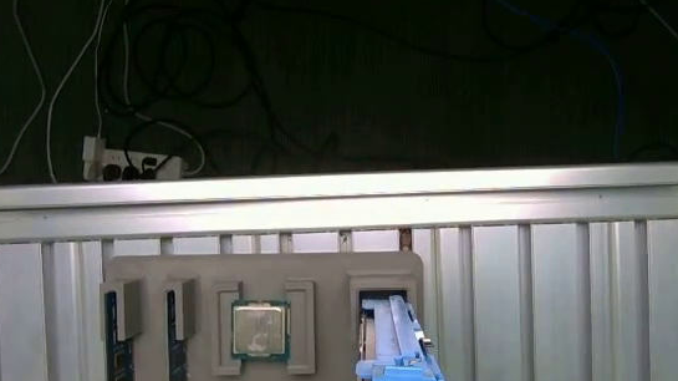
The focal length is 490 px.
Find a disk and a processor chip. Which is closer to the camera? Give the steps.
Disk: at (392, 333), depth: about 18.8 cm
Processor chip: at (260, 330), depth: about 30.8 cm
Comparison: 18.8 < 30.8
Answer: disk
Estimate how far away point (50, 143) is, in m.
1.166
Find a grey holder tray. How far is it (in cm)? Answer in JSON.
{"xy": [327, 270], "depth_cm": 32.0}
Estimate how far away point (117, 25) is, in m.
1.161
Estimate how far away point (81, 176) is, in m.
1.165
